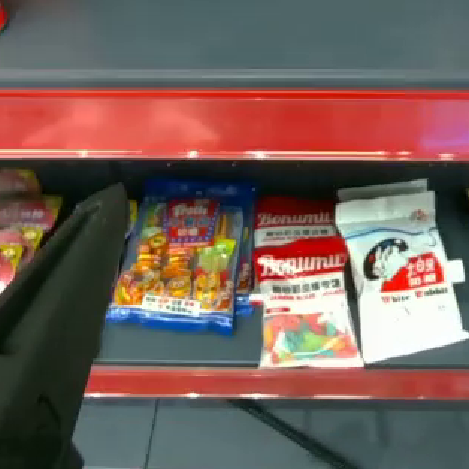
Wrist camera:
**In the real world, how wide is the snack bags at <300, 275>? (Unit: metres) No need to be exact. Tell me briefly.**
A gripper closing on the snack bags at <300, 275> needs an opening of about 0.10 metres.

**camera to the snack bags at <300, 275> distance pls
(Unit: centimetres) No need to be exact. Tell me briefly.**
The snack bags at <300, 275> sits 63 centimetres from the camera.

